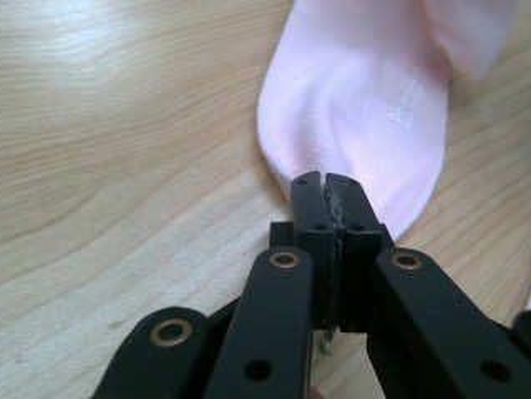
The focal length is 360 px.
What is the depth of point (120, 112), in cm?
11.4
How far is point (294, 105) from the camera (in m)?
0.12
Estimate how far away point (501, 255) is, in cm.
12.9
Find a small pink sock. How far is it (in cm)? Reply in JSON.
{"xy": [354, 103], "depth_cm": 13.1}
